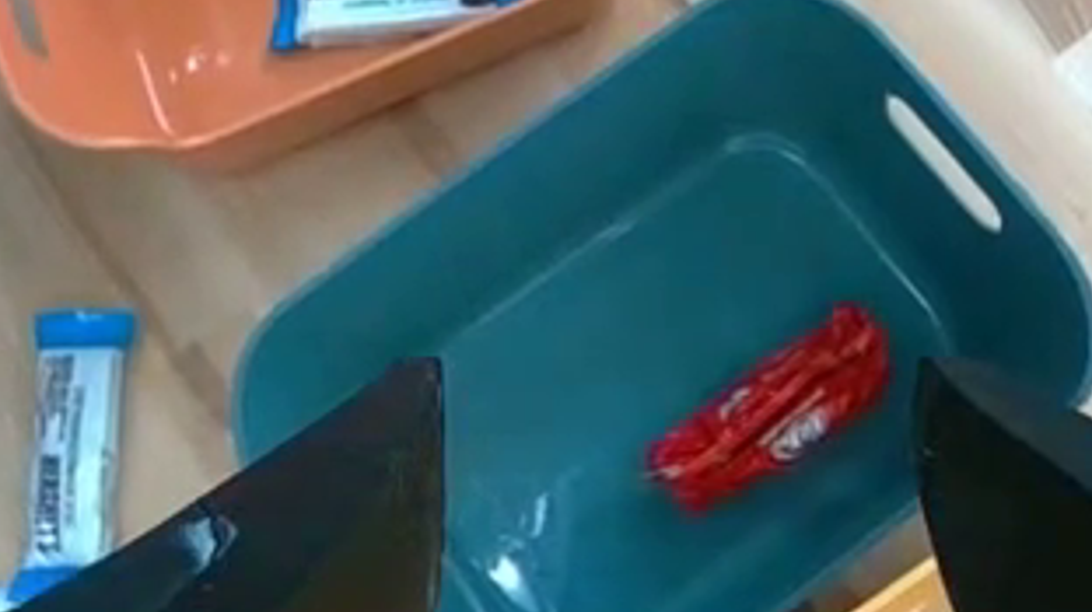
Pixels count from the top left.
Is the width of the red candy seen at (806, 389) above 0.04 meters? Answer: no
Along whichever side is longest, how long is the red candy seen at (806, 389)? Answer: Somewhere around 0.081 meters.
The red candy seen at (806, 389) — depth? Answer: 0.343 meters from the camera.
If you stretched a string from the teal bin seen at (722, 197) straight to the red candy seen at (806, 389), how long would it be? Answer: Straight line: 0.071 meters.
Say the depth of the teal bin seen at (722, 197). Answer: Roughly 0.376 meters.
